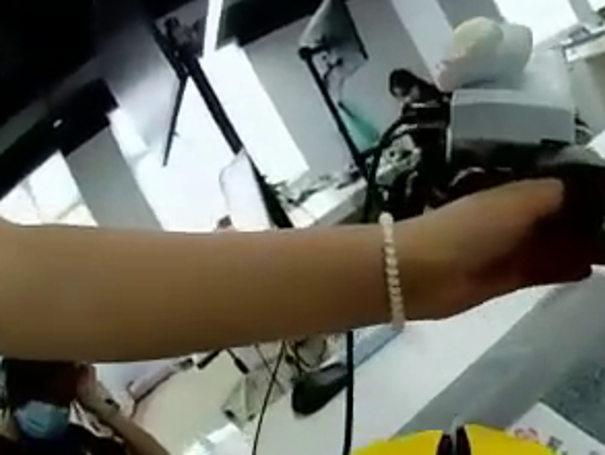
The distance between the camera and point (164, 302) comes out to 20.1cm.
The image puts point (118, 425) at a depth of 82.0cm.
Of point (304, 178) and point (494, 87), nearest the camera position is point (494, 87).
